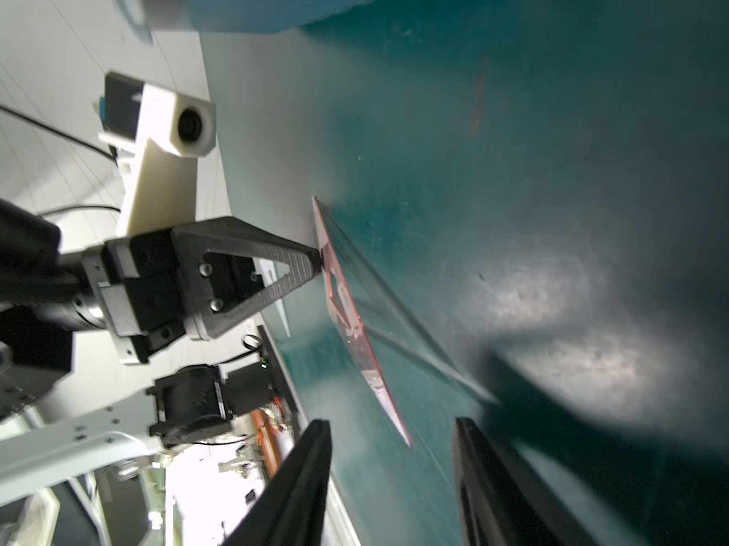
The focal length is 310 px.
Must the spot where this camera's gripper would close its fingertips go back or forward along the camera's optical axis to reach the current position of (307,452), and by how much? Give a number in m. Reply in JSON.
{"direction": "back", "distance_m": 0.017}

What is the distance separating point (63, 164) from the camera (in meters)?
0.51

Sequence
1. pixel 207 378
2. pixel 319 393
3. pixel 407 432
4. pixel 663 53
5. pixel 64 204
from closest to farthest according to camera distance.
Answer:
pixel 663 53 → pixel 407 432 → pixel 319 393 → pixel 207 378 → pixel 64 204

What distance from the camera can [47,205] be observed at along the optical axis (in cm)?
52.5

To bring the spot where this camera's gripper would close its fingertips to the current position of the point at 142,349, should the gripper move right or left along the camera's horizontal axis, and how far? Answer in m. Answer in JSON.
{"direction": "left", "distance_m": 0.124}

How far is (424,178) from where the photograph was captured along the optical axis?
0.09m

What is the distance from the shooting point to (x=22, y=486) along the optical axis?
33.8 centimetres

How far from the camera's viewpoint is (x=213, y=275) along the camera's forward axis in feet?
0.59

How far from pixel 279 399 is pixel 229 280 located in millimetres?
306

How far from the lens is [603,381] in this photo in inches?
2.49

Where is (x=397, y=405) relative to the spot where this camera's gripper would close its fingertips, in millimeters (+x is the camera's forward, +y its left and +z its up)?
(52, -11, -10)

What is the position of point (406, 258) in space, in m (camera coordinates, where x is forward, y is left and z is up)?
(0.115, -0.016, 0.005)

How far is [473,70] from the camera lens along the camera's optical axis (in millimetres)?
65

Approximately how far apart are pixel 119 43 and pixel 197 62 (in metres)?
0.10

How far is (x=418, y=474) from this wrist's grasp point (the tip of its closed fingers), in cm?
6.5

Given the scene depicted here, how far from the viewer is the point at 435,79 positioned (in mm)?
75

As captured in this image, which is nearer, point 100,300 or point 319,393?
point 100,300

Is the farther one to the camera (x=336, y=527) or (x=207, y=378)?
(x=207, y=378)

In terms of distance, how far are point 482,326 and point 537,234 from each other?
0.03 meters

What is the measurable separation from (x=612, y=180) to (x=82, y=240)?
0.74m

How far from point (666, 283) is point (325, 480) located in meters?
0.08

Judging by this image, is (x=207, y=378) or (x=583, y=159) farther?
(x=207, y=378)

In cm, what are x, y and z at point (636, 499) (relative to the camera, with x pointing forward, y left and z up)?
(6.2, -5.7, -4.5)

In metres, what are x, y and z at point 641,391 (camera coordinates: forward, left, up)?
(0.058, -0.055, -0.022)

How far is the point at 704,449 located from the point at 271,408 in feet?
1.59

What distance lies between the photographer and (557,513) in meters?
0.08

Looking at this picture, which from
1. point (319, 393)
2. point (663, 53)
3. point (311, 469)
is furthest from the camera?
point (319, 393)
